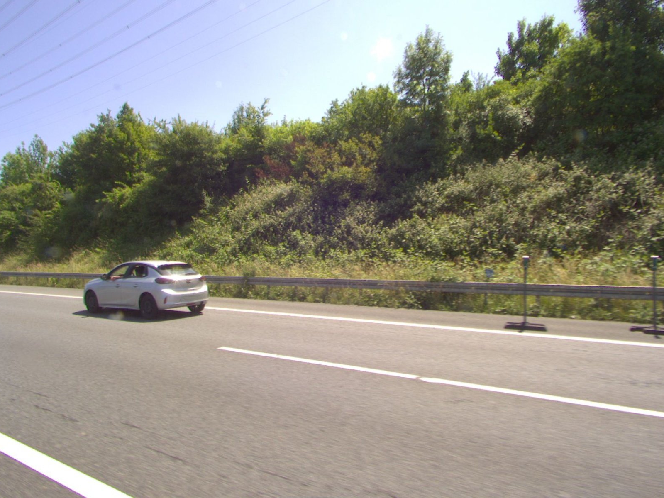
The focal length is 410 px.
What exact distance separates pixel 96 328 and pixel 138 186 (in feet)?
85.2

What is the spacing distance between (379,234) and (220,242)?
8.71 m

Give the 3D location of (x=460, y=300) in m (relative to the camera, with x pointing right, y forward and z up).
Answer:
(3.73, 11.97, -1.44)

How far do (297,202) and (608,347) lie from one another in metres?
17.2

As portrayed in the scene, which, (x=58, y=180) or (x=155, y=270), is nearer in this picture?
(x=155, y=270)

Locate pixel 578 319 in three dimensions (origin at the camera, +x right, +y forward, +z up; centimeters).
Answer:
(610, 1023, -168)

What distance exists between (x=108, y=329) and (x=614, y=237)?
15261 mm

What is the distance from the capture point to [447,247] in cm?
1594

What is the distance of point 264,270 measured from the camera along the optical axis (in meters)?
18.4

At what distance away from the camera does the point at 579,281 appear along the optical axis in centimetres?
1136

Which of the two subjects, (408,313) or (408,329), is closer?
(408,329)

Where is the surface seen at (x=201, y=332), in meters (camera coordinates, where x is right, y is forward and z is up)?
(-2.72, 8.35, -1.66)

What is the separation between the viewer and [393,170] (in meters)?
22.1

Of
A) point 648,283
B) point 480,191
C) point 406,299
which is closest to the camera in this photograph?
point 648,283

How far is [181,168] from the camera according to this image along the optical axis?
93.1ft

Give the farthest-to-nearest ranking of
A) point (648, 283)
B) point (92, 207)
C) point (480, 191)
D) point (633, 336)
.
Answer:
point (92, 207)
point (480, 191)
point (648, 283)
point (633, 336)

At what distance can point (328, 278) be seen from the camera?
15276mm

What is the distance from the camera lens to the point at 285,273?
15.6m

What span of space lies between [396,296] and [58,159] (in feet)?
143

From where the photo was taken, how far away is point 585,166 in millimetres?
16637

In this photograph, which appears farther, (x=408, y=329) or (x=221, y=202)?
(x=221, y=202)

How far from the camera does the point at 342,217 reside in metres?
19.9

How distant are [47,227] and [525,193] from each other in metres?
35.4
